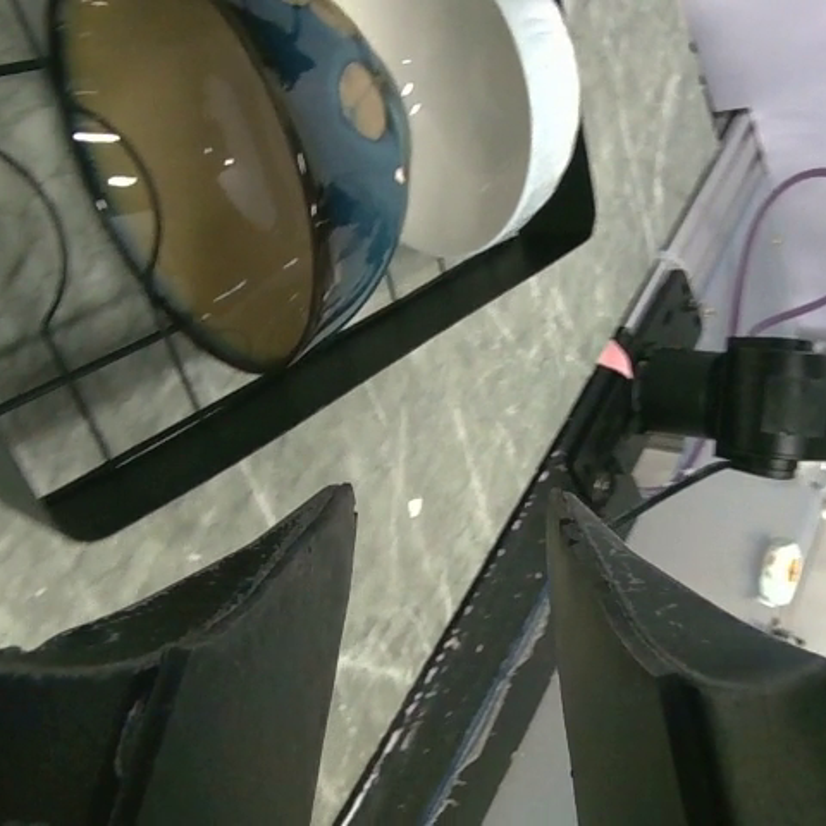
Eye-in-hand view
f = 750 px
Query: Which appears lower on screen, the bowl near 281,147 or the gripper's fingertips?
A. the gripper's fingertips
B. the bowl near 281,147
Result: A.
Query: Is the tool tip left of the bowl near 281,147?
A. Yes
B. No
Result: B.
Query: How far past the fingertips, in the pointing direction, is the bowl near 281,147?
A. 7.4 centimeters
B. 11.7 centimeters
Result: A.
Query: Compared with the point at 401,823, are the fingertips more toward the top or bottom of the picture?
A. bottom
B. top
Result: B.
